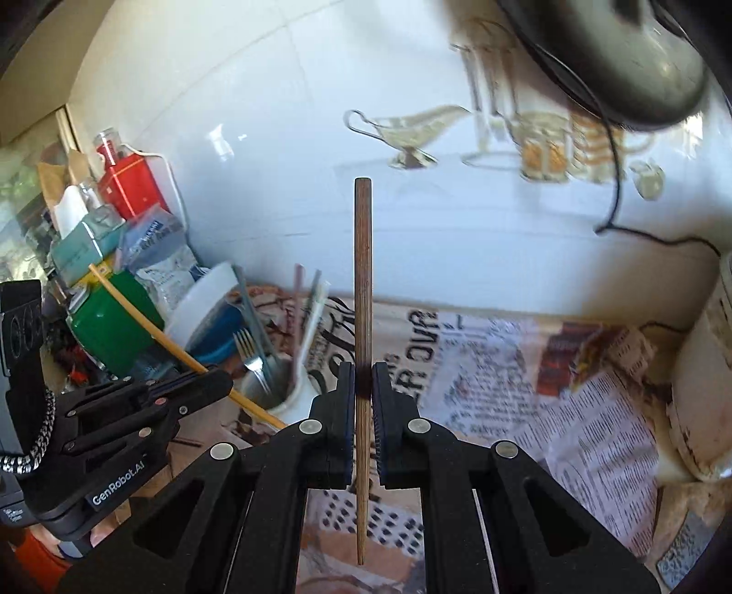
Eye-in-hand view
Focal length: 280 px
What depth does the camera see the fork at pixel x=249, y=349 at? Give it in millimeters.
343 millimeters
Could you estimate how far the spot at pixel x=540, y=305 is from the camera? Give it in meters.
0.331 meters
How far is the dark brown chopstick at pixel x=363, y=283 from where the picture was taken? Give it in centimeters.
11.7 centimeters
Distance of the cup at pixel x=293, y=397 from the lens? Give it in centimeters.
29.7 centimeters
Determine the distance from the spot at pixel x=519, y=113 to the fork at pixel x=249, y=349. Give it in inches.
16.2 inches
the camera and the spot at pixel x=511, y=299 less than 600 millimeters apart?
yep
